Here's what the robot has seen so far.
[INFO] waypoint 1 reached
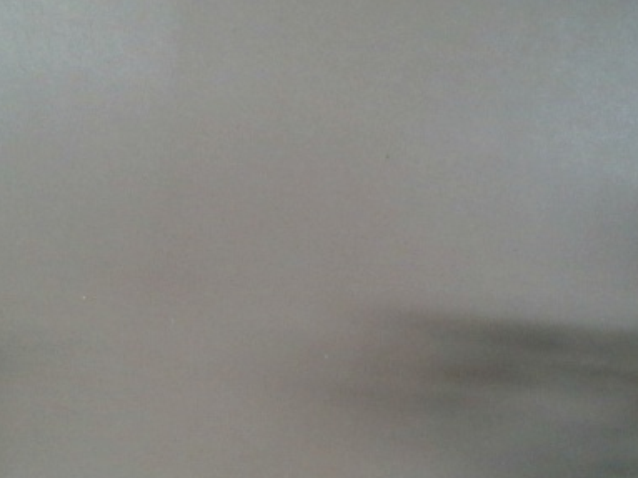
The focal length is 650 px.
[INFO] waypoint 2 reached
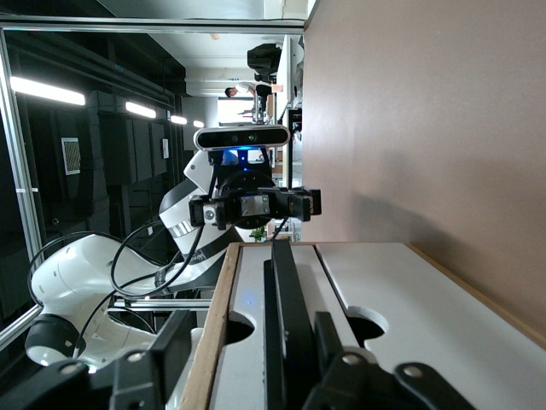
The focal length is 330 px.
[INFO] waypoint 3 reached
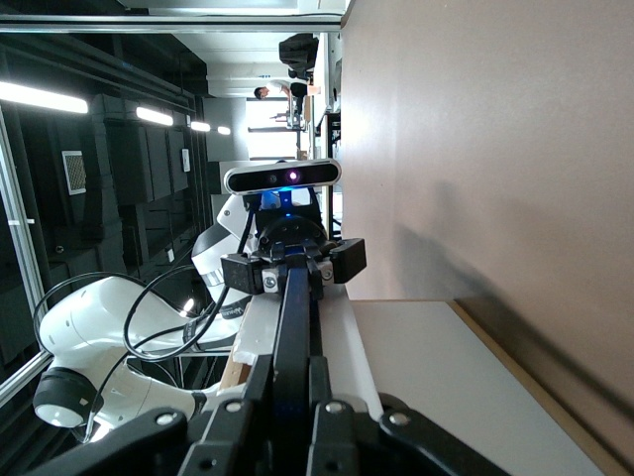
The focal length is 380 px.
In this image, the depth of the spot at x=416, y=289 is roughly 523 mm.
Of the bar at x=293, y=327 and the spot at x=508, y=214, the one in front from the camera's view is the bar at x=293, y=327.
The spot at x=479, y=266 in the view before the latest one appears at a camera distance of 259 mm.
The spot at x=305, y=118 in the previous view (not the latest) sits 1260 mm from the camera.
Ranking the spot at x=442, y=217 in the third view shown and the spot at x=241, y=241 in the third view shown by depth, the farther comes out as the spot at x=442, y=217 in the third view shown.
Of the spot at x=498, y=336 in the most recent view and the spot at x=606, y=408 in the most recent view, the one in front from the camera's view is the spot at x=606, y=408 in the most recent view.
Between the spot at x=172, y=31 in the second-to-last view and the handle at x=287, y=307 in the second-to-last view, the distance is 1367 mm.
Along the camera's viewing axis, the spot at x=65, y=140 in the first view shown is 505 mm out.
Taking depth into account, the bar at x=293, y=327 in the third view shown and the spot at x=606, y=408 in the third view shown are 168 mm apart.
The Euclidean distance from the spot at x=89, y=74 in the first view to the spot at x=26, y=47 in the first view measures 52 mm.
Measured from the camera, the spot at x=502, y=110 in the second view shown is 233 mm away.
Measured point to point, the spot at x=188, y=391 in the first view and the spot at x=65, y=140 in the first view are 234 mm apart.
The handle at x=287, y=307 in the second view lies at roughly 160 mm from the camera.
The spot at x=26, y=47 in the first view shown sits 491 mm from the camera.
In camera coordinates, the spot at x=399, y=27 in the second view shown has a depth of 406 mm.
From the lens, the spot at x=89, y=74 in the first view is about 498 mm away.
